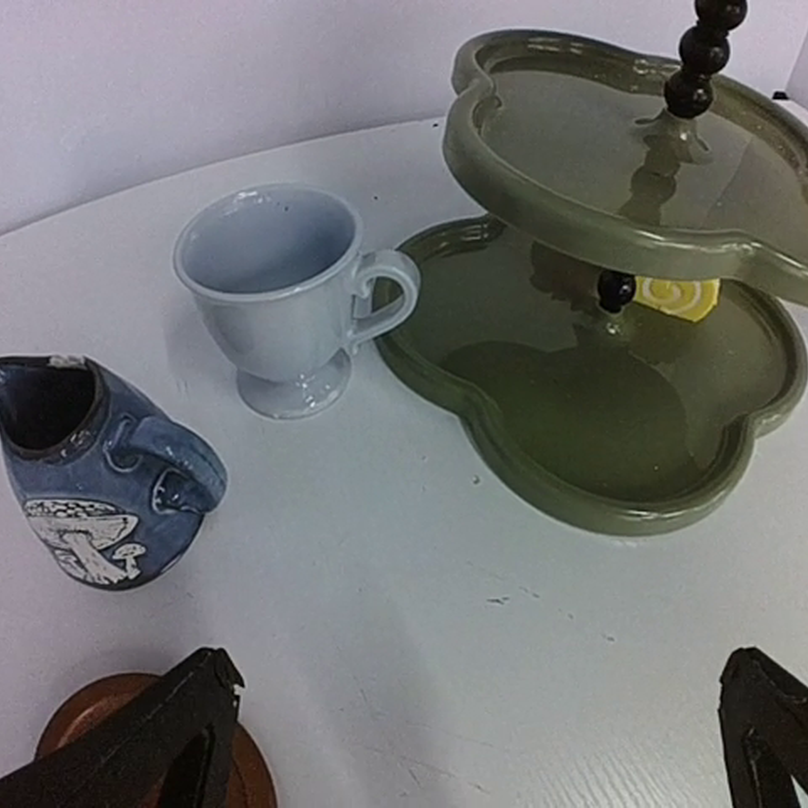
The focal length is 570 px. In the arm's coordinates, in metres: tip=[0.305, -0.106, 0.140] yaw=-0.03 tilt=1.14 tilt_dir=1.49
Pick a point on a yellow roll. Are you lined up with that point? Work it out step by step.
Yellow roll: pixel (680, 297)
Spot straight below the gripper: (443, 748)
Gap right in the picture ≈ 0.140 m
Gap up in the picture ≈ 0.255 m
Picture right, in the arm's axes = (cos(yaw), sin(yaw)) = (cos(-0.03), sin(-0.03)) = (1.000, -0.030)
Picture up, in the arm's axes = (-sin(yaw), cos(yaw)) = (0.030, 1.000)
Move = gap right × picture right + gap up × picture up = 0.140 × (1.000, -0.030) + 0.255 × (0.030, 1.000) = (0.148, 0.251) m
Target = tip + move = (0.305, -0.106) + (0.148, 0.251) = (0.453, 0.145) m
Distance to move = √(0.148² + 0.251²) = 0.291 m
Lined up (within 0.02 m)? 0.291 ≥ 0.02, so no
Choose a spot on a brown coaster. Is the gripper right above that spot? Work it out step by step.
Brown coaster: pixel (253, 776)
Spot straight below the gripper: (443, 748)
Gap right in the picture ≈ -0.075 m
Gap up in the picture ≈ -0.021 m
Picture right, in the arm's axes = (cos(yaw), sin(yaw)) = (cos(-0.03), sin(-0.03)) = (1.000, -0.030)
Picture up, in the arm's axes = (-sin(yaw), cos(yaw)) = (0.030, 1.000)
Move = gap right × picture right + gap up × picture up = -0.075 × (1.000, -0.030) + (-0.021) × (0.030, 1.000) = (-0.076, -0.019) m
Target = tip + move = (0.305, -0.106) + (-0.076, -0.019) = (0.229, -0.125) m
Distance to move = √((-0.076)² + (-0.019)²) = 0.078 m
Lined up (within 0.02 m)? 0.078 ≥ 0.02, so no
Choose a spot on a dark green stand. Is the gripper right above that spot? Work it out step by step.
Dark green stand: pixel (633, 404)
Spot straight below the gripper: (443, 748)
Gap right in the picture ≈ 0.099 m
Gap up in the picture ≈ 0.178 m
Picture right, in the arm's axes = (cos(yaw), sin(yaw)) = (cos(-0.03), sin(-0.03)) = (1.000, -0.030)
Picture up, in the arm's axes = (-sin(yaw), cos(yaw)) = (0.030, 1.000)
Move = gap right × picture right + gap up × picture up = 0.099 × (1.000, -0.030) + 0.178 × (0.030, 1.000) = (0.104, 0.175) m
Target = tip + move = (0.305, -0.106) + (0.104, 0.175) = (0.409, 0.069) m
Distance to move = √(0.104² + 0.175²) = 0.204 m
Lined up (within 0.02 m)? 0.204 ≥ 0.02, so no
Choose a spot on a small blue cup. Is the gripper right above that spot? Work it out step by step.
Small blue cup: pixel (95, 472)
Spot straight below the gripper: (443, 748)
Gap right in the picture ≈ -0.140 m
Gap up in the picture ≈ 0.075 m
Picture right, in the arm's axes = (cos(yaw), sin(yaw)) = (cos(-0.03), sin(-0.03)) = (1.000, -0.030)
Picture up, in the arm's axes = (-sin(yaw), cos(yaw)) = (0.030, 1.000)
Move = gap right × picture right + gap up × picture up = -0.140 × (1.000, -0.030) + 0.075 × (0.030, 1.000) = (-0.138, 0.079) m
Target = tip + move = (0.305, -0.106) + (-0.138, 0.079) = (0.167, -0.027) m
Distance to move = √((-0.138)² + 0.079²) = 0.159 m
Lined up (within 0.02 m)? 0.159 ≥ 0.02, so no
